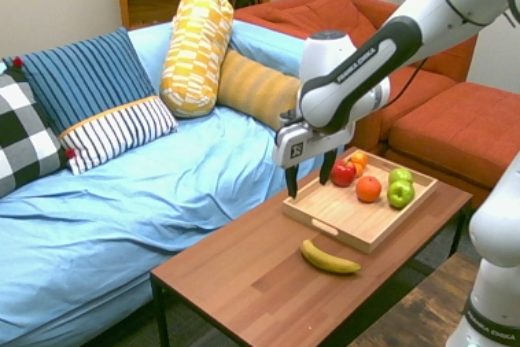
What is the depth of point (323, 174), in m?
1.203
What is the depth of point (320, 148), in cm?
112.0
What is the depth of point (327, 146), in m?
1.130
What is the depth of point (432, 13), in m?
0.760
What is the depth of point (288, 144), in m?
1.052
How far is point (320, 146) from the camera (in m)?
1.115
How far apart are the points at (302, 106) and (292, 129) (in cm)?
13.3
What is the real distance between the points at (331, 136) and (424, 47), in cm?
36.0
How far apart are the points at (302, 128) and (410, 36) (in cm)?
33.0
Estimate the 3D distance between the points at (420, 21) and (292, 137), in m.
0.349
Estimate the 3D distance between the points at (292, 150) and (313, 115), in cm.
16.5
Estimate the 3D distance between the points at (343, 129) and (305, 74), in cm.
18.1
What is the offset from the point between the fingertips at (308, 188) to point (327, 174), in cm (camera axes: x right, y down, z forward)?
4.2, -3.0, -0.2
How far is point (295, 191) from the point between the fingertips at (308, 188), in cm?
5.2
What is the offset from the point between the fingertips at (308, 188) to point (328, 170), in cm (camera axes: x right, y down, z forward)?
4.4, -3.9, -0.7
